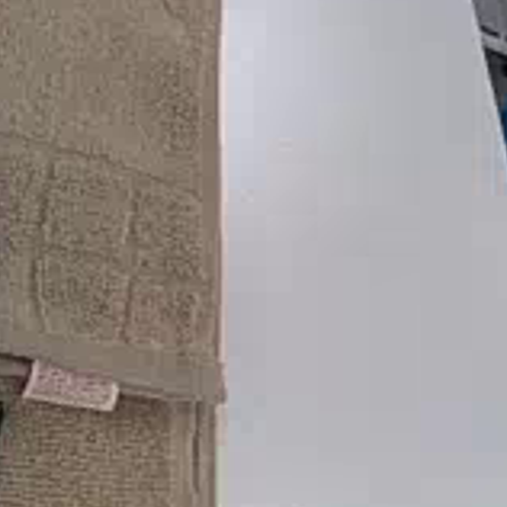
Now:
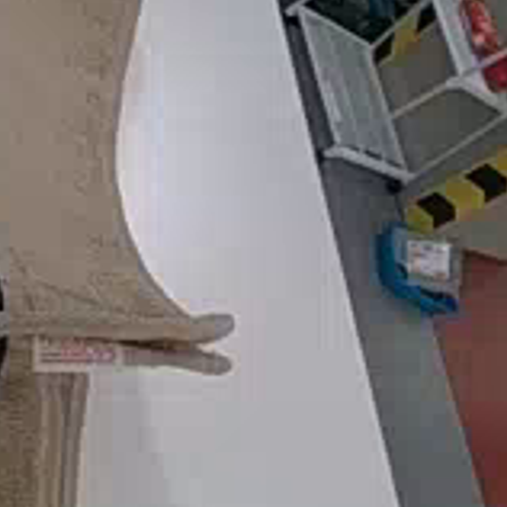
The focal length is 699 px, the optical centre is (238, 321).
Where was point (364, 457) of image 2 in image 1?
out of view
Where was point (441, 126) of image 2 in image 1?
out of view
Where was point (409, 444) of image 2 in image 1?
out of view
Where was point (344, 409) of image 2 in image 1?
[500, 271]
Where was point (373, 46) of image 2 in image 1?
out of view
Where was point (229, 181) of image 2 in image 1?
out of view
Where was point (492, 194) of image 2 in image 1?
out of view
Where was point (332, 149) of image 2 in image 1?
hidden
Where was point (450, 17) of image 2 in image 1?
out of view
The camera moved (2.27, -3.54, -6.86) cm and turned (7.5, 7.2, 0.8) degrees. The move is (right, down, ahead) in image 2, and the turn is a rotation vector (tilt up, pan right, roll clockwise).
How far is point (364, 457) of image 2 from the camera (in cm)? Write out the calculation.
In image 1: out of view, so can't triangulate
Depth by eye ≈ 45.0 cm
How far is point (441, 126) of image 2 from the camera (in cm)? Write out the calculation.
In image 1: out of view, so can't triangulate
Depth by eye ≈ 225.4 cm
